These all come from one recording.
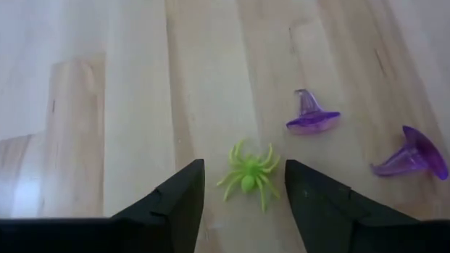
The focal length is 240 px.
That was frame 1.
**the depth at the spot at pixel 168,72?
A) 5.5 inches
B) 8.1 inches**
A

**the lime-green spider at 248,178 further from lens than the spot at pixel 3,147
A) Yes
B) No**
B

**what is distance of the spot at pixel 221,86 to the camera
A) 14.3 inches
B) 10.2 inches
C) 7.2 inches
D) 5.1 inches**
D

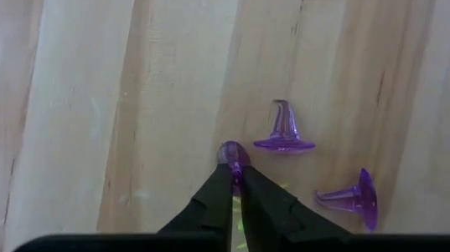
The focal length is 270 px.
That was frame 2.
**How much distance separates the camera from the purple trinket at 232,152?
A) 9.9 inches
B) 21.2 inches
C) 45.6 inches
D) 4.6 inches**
D

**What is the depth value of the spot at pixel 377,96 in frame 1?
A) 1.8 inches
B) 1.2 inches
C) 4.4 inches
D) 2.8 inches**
C

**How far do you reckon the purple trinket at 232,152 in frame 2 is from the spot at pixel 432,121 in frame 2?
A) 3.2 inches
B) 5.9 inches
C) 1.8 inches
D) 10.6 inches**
A

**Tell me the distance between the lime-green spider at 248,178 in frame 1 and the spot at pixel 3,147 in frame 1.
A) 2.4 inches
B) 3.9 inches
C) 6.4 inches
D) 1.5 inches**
C

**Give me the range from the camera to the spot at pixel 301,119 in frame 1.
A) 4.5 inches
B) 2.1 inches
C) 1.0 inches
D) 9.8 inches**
A

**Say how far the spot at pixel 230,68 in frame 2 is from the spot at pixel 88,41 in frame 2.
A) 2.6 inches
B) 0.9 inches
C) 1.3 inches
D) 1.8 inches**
A

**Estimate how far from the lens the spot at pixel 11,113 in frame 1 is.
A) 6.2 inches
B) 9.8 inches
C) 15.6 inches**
A

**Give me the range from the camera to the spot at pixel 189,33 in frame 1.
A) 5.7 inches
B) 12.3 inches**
A

